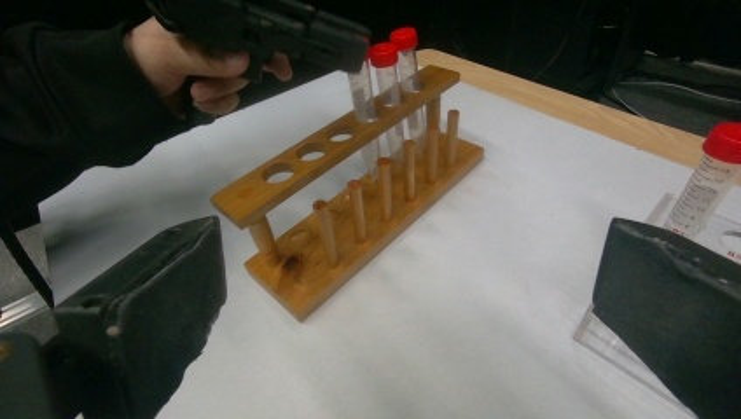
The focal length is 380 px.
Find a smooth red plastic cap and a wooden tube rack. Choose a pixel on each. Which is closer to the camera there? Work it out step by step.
Smooth red plastic cap: at (720, 145), depth ≈ 17.5 cm
Wooden tube rack: at (304, 262), depth ≈ 28.8 cm
Comparison: 17.5 < 28.8
Closer to the camera: smooth red plastic cap
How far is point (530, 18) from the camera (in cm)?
135.2
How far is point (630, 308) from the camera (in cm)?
7.7
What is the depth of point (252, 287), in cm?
29.6
